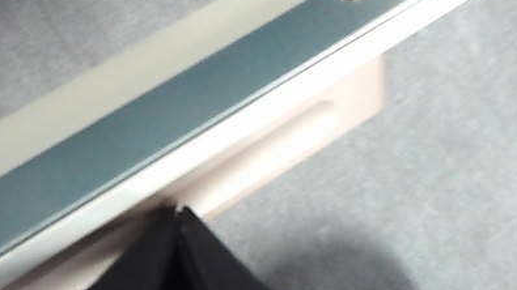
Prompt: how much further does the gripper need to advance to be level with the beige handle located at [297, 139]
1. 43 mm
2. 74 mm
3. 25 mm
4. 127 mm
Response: 3.

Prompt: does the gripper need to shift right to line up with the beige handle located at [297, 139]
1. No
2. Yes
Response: 2.

